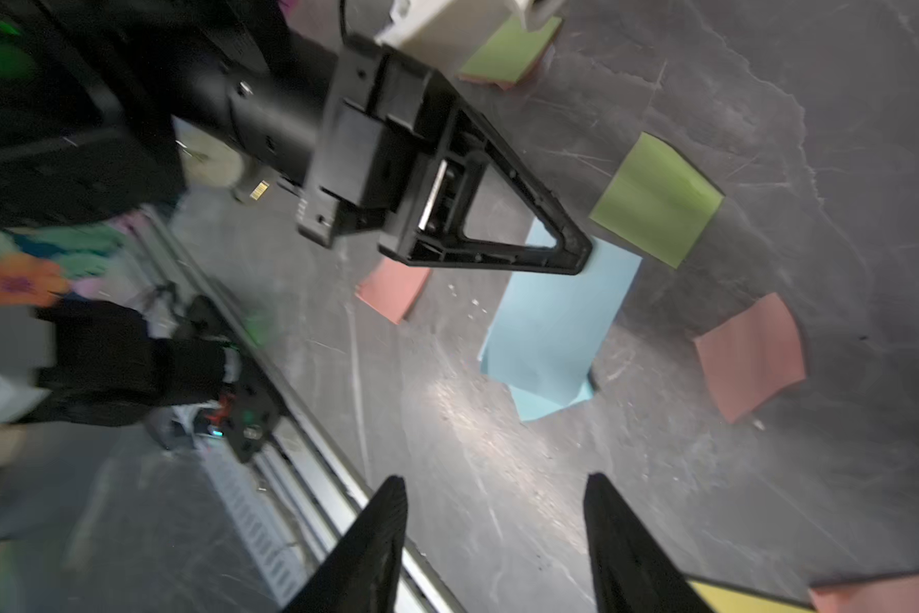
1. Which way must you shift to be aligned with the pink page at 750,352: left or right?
The pink page at 750,352? right.
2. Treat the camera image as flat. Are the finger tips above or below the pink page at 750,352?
The finger tips appear below the pink page at 750,352 in the camera image.
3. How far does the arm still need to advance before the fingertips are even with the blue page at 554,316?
Estimated 3in.
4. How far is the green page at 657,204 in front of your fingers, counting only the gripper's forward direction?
8in forward.
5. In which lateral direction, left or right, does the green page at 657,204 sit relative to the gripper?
I'm going with right.
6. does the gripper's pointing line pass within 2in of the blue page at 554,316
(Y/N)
Y
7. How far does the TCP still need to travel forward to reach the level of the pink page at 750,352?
5in in the pointing direction.
